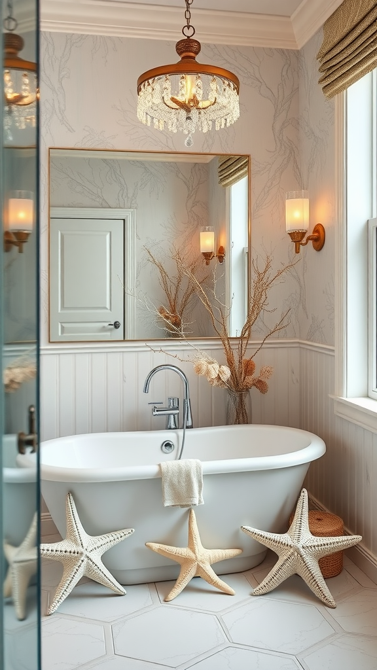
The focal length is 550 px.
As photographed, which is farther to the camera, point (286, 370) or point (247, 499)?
point (286, 370)

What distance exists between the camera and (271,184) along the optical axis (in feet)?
10.3

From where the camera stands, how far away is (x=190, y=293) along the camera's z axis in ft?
10.0

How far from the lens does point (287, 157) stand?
3.15 m

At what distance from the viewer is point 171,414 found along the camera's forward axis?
9.41ft

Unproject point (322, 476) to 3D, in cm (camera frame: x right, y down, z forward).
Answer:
(72, 76, 297)

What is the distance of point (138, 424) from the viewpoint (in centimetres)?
304

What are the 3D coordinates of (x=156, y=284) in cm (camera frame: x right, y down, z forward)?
(-17, -28, 301)

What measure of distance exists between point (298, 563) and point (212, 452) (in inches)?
30.5

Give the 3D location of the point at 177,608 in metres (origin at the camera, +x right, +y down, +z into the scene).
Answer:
(-0.05, 1.10, 2.22)

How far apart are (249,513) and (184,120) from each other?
166cm

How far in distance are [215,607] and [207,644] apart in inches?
9.6

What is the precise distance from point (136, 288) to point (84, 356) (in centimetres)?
46

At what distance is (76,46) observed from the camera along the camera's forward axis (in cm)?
288

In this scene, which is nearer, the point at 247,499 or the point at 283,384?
the point at 247,499

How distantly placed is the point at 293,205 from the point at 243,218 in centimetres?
34

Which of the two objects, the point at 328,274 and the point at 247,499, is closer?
the point at 247,499

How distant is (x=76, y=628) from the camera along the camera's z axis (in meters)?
2.09

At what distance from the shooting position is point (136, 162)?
9.72ft

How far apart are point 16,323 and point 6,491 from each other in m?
0.26

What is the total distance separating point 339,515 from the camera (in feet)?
9.09
